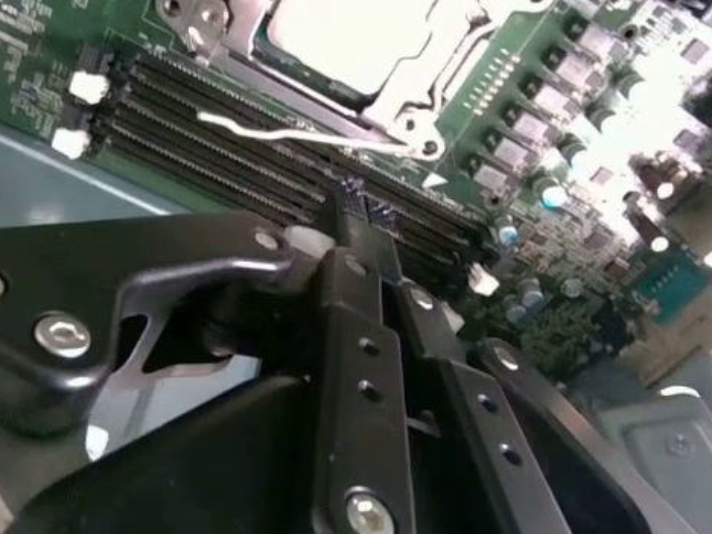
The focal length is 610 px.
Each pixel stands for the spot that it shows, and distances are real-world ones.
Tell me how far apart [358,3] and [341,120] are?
3.9cm

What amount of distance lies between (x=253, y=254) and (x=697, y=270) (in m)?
0.189

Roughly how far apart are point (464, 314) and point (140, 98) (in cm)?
13.8

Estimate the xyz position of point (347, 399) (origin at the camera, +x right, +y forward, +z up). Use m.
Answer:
(-0.001, 0.079, -0.017)

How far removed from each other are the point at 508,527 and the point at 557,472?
0.111ft

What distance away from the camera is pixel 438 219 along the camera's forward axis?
22.0 cm

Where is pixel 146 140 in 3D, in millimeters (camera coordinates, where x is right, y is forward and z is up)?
(-71, 199, 43)

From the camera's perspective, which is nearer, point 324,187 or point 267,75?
point 267,75

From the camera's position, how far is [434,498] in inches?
3.14

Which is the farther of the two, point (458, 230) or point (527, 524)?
point (458, 230)

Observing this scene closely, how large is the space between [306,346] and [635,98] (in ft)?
0.487

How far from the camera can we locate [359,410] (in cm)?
7.8

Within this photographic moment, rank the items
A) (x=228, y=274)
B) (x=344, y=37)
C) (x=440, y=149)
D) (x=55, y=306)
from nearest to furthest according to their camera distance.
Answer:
(x=55, y=306)
(x=228, y=274)
(x=344, y=37)
(x=440, y=149)

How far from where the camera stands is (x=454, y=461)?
0.085 metres

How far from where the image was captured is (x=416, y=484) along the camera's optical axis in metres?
0.081

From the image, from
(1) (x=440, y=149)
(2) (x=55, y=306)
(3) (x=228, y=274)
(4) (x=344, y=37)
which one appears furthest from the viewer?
(1) (x=440, y=149)

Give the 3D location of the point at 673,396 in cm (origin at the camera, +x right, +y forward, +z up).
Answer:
(10.9, 21.6, -4.4)

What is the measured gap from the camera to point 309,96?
19.1cm

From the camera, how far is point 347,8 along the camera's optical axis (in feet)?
0.570

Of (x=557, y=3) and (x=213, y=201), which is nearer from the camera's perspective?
(x=557, y=3)

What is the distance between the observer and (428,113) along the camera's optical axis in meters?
0.196

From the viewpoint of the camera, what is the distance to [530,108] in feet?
0.657

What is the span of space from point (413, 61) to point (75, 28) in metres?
0.105
